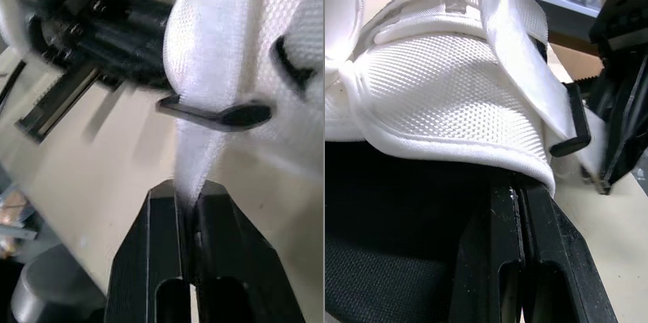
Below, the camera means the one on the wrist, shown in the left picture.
Q1. Depth to the white strap at x=197, y=138, please.
(A) 3.1 in
(B) 1.6 in
A1. A

Q2. which of point x=313, y=60 and point x=290, y=254 does the camera see from farther away
(A) point x=313, y=60
(B) point x=290, y=254
A2. B

Q3. The white strap at x=197, y=138 and point x=167, y=46: distance?
(A) 1.6 in
(B) 3.7 in
(C) 1.0 in
(D) 2.4 in
A3. A

Q4. What is the depth value of point x=167, y=46?
(A) 4.2 in
(B) 7.4 in
A4. A

Q5. Find the distance between point x=267, y=116 and the camera.
(A) 4.5 in
(B) 2.7 in
(C) 1.6 in
A5. B

Q6. How much farther than point x=201, y=127 is point x=115, y=87 from the camera?
(A) 2.1 in
(B) 4.3 in
A6. B

